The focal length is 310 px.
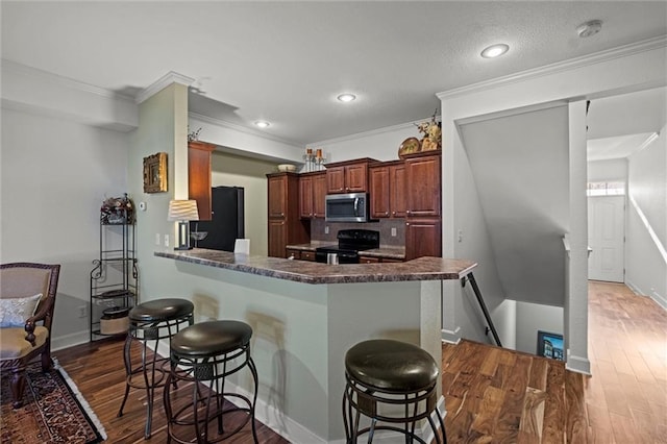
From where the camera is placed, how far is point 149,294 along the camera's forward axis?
10.9ft

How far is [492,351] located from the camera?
3150mm

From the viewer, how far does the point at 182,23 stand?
2.15 meters

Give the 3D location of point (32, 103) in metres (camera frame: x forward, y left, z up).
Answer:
(2.83, 2.76, 1.09)

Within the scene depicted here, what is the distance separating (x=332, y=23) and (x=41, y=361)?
3813 mm

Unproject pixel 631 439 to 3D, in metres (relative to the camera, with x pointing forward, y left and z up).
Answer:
(1.93, -1.86, -1.36)

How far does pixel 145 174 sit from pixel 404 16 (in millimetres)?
2906

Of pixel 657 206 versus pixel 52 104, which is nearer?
pixel 52 104

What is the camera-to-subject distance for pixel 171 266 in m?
2.97

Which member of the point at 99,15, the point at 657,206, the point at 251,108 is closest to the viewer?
the point at 99,15

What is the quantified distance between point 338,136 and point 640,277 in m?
6.17

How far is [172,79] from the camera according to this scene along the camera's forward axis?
2.89 metres

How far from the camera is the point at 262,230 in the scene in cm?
554

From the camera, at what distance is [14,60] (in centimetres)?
266

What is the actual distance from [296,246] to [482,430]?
3798mm

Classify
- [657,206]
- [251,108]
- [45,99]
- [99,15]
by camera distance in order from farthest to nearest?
1. [657,206]
2. [251,108]
3. [45,99]
4. [99,15]

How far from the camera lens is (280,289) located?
1.98m

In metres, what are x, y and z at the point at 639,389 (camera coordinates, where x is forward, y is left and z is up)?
(2.48, -2.47, -1.35)

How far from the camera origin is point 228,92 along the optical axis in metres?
3.32

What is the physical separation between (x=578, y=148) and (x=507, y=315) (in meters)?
4.00

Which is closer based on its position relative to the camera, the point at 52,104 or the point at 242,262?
the point at 242,262

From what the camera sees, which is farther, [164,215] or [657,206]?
[657,206]

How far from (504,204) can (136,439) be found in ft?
14.2
